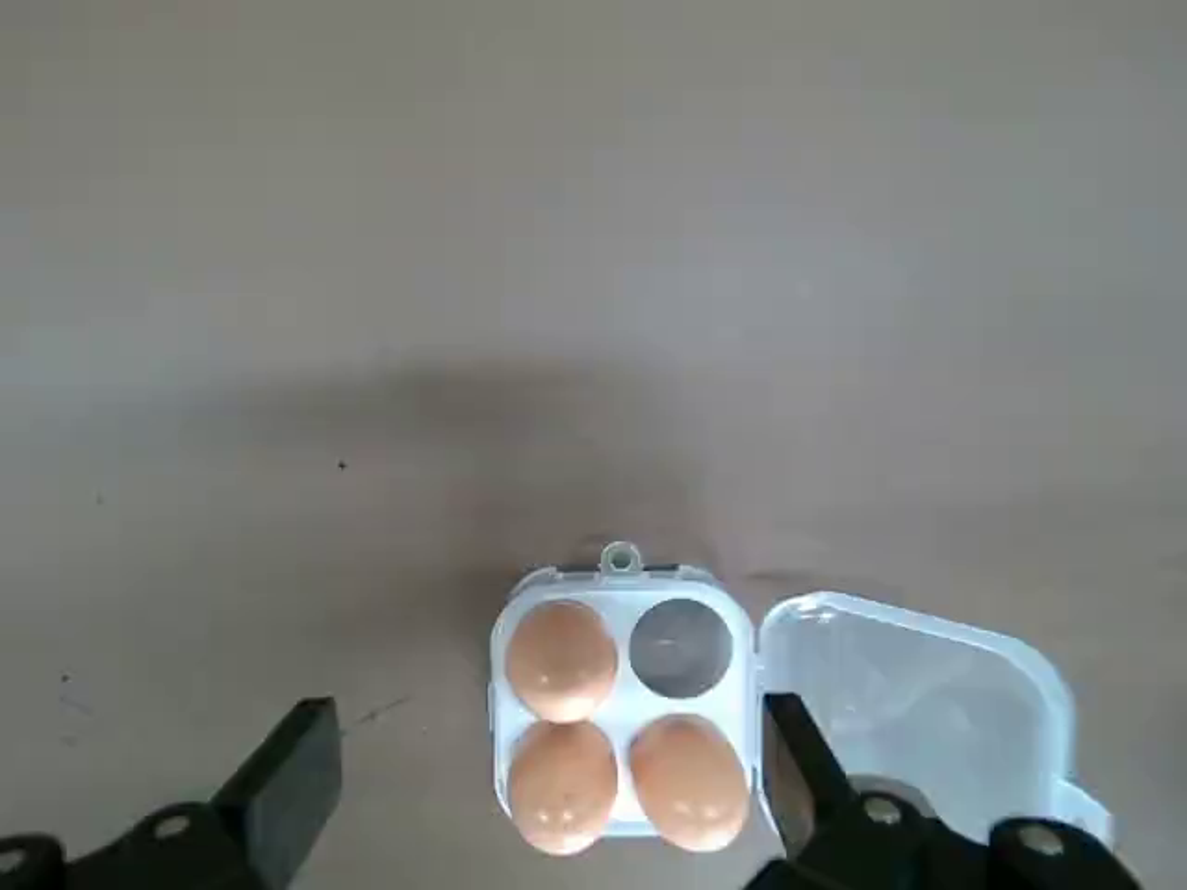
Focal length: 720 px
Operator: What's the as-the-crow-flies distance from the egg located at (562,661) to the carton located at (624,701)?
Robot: 4.2 centimetres
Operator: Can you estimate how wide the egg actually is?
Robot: 4.1 centimetres
